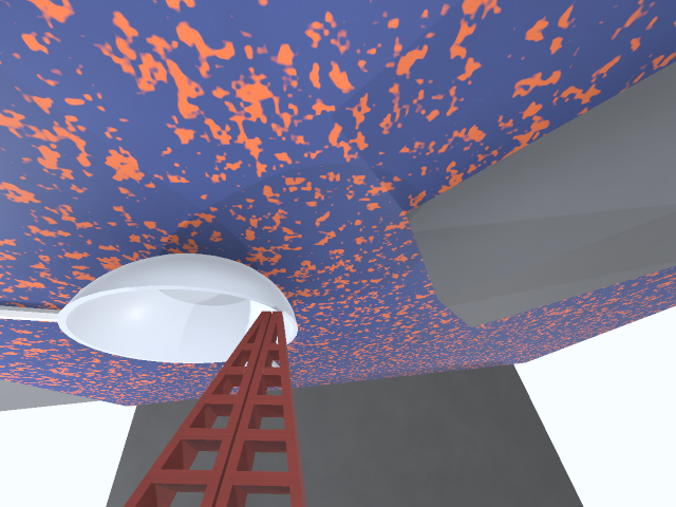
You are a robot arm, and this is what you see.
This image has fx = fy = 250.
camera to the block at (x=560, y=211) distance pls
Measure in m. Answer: 0.100 metres
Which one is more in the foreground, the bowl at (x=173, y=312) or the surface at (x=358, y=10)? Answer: the surface at (x=358, y=10)
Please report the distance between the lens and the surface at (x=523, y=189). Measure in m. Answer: 0.113 metres
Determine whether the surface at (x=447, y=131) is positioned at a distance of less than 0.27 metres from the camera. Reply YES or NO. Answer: YES
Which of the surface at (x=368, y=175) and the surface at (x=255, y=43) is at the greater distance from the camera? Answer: the surface at (x=368, y=175)
